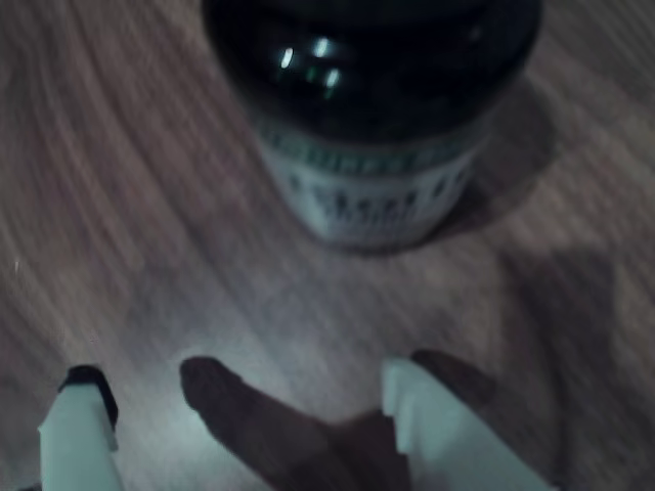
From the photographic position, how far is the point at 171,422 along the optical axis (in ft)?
0.588

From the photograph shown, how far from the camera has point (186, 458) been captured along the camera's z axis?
17.6cm

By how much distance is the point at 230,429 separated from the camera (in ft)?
0.575

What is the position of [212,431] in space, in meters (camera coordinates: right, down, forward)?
(-0.056, 0.089, 0.176)

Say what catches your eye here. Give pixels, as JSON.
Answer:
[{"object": "bottle", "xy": [373, 134]}]

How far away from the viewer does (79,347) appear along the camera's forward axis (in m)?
0.190

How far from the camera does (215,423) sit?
0.579 ft

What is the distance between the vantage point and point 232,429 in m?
0.175

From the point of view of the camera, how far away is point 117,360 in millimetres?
187

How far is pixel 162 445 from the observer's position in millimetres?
178

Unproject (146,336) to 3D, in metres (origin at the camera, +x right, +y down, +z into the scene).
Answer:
(-0.093, 0.045, 0.186)
